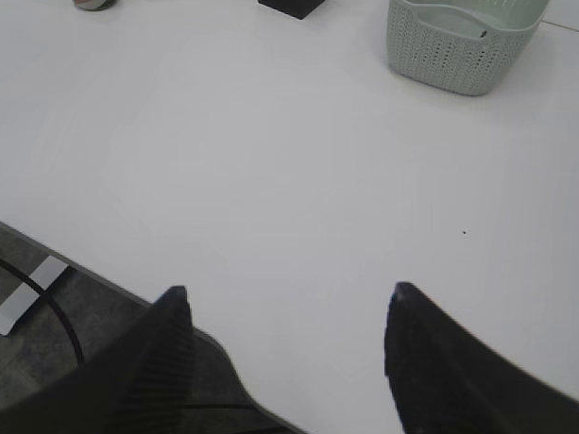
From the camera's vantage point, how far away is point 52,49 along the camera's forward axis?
1.734ft

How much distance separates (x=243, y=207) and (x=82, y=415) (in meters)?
0.338

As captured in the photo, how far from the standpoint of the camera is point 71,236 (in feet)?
1.252

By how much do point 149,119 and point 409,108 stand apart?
0.268 metres

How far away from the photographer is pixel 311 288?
0.358 meters

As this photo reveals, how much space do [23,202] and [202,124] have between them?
0.174 meters

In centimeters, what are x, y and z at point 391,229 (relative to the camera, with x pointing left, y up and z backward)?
(-8.7, -1.1, -39.4)

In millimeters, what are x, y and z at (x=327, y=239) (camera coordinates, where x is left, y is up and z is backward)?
(-31, -18, -386)

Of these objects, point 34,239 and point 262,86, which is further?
point 262,86

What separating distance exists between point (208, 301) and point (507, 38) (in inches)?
14.18

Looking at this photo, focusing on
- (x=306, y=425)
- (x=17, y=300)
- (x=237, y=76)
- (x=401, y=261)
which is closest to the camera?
(x=306, y=425)

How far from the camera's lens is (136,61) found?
52.0cm

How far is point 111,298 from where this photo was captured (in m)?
1.122

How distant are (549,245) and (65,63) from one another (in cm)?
51.9

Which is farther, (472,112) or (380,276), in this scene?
(472,112)

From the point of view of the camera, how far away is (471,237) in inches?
15.41

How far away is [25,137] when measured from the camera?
447 mm

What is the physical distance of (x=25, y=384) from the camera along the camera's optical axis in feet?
3.278

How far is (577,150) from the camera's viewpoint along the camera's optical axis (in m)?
0.456

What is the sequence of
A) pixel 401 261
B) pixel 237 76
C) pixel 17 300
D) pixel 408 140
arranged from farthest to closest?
1. pixel 17 300
2. pixel 237 76
3. pixel 408 140
4. pixel 401 261

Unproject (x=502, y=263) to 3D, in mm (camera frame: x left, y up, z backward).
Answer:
(-171, -38, -377)

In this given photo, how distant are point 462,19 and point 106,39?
0.397 metres
